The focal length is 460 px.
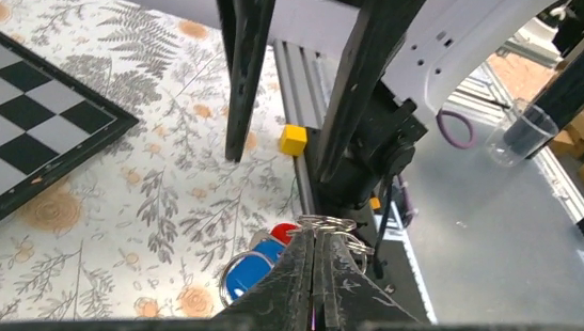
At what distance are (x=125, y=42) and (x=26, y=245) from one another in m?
0.311

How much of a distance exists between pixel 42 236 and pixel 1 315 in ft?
0.225

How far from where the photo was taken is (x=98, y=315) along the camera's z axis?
34.5 centimetres

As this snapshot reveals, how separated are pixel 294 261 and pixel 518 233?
0.630 meters

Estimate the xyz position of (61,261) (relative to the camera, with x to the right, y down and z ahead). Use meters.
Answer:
(-0.177, 0.074, 0.363)

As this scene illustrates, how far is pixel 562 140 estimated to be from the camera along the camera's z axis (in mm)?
3142

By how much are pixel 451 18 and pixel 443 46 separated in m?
0.028

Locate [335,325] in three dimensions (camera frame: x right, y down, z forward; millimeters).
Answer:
(7, 26, 73)

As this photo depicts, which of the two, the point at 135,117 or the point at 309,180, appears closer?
the point at 135,117

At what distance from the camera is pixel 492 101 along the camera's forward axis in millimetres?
949

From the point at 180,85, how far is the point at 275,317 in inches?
20.66

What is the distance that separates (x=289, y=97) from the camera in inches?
25.62

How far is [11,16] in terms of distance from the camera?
0.539m

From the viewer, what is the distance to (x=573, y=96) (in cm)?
72.8

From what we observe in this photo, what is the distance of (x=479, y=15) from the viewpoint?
1.327ft

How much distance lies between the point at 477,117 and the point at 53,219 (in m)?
0.744

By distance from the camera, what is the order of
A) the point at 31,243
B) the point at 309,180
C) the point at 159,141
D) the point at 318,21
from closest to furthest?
the point at 31,243, the point at 159,141, the point at 309,180, the point at 318,21

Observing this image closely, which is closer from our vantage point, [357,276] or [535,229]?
[357,276]

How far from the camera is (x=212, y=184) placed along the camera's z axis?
0.480 meters

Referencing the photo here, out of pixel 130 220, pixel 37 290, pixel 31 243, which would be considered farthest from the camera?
pixel 130 220

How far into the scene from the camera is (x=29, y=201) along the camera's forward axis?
0.387 meters

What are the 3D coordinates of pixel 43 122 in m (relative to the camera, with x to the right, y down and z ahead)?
(-0.220, -0.038, 0.424)

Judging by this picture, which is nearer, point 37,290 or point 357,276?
point 357,276
